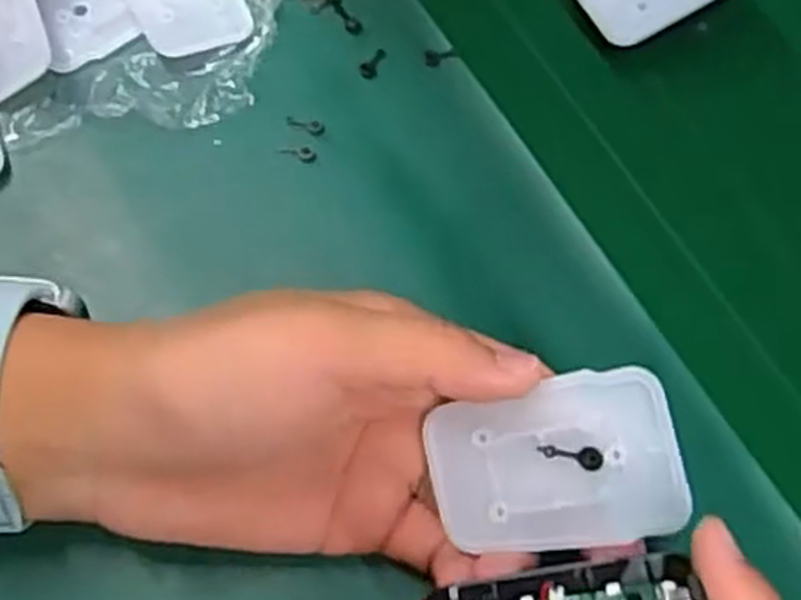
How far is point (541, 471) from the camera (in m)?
0.265
